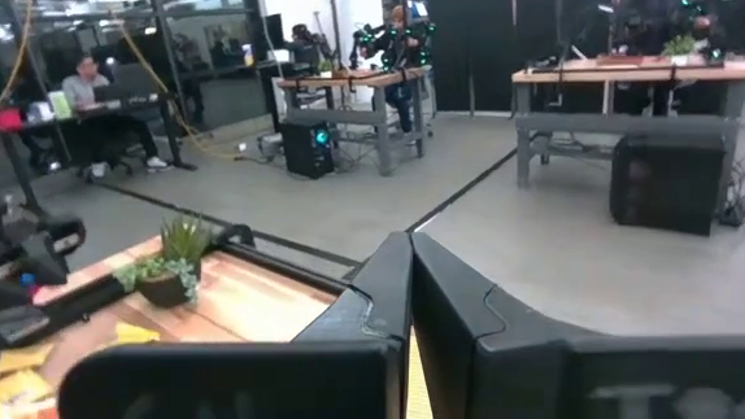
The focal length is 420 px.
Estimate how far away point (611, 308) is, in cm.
180.3
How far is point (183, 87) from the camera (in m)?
4.696
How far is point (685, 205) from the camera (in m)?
2.256
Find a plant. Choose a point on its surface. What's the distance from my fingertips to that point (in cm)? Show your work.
Where the fingertips would meet: at (416, 254), depth ≈ 10.9 cm
Plant: at (151, 269), depth ≈ 63.6 cm
Ahead = object depth - fingertip depth = 63.6 - 10.9 = 52.7 cm
Right of the fingertips ≈ -34.9 cm
Down from the fingertips ≈ 11.3 cm
Straight-line distance = √(ahead² + right² + down²) = √(52.7² + (-34.9)² + 11.3²) = 64.2 cm
